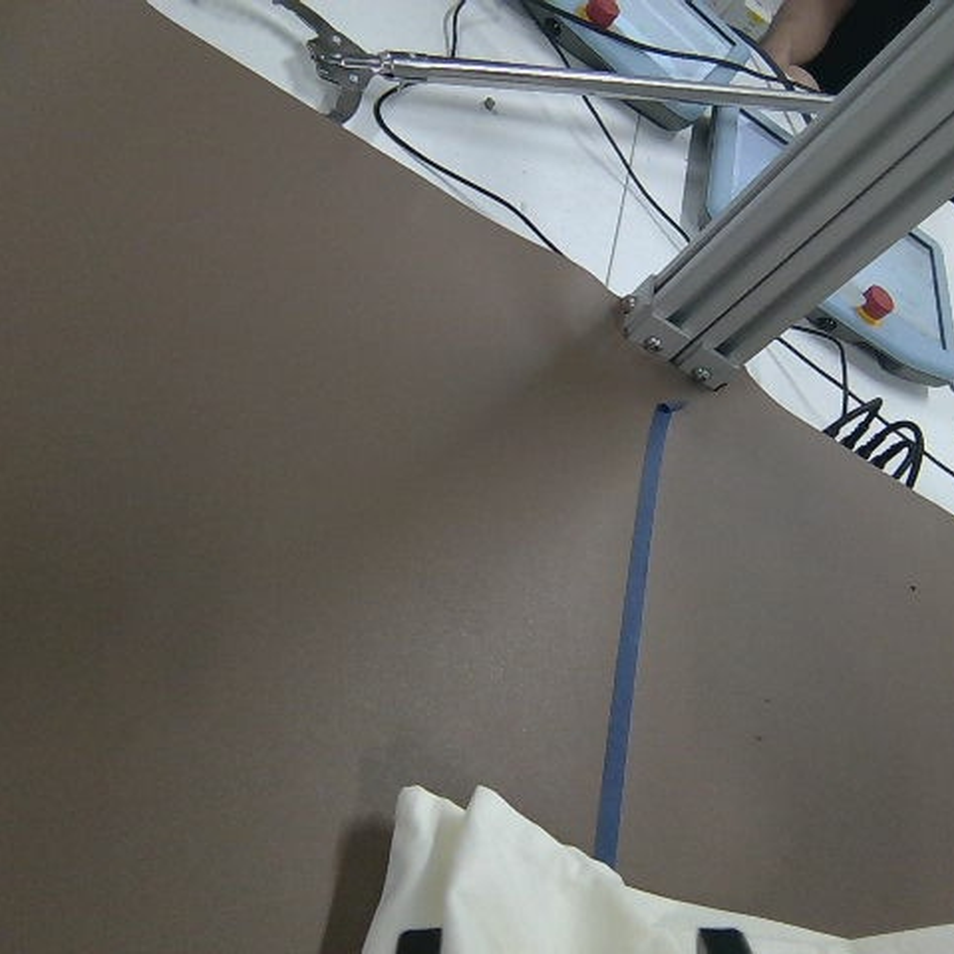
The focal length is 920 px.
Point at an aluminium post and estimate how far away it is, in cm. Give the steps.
Location: (825, 181)
Edges: (831, 104), (925, 217)
Size in pixels = sqrt((925 - 831)^2 + (217 - 104)^2) = 147 px
Real size: about 6.5 cm
Depth = focal length * real size / size in pixels = 920 * 6.5 / 147 = 40.7 cm
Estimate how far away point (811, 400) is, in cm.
75.2
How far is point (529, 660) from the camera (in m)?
0.366
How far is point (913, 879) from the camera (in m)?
0.420
